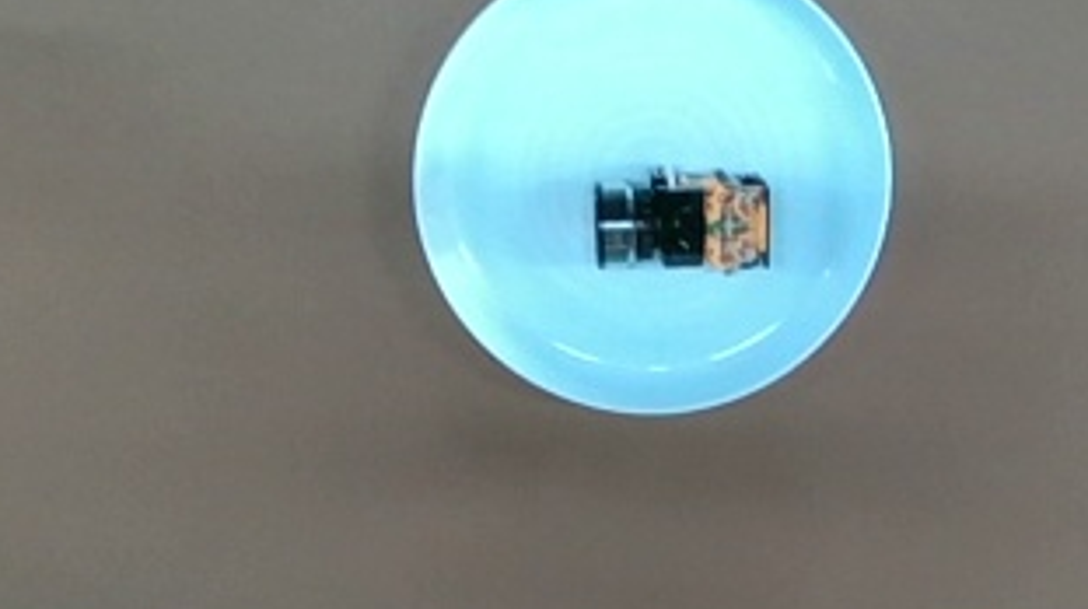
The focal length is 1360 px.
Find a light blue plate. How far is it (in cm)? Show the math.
Position in the image: (634, 57)
Opposite edges: (414, 176), (890, 176)
Apparent size = 890 − 414 = 476 px
Real size ≈ 18.6 cm
Distance from the camera = focal length × real size ÷ apparent size = 1360 × 18.6 ÷ 476 = 53.1 cm
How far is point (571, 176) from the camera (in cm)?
54.3
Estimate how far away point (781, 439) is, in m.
0.579
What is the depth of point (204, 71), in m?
0.533
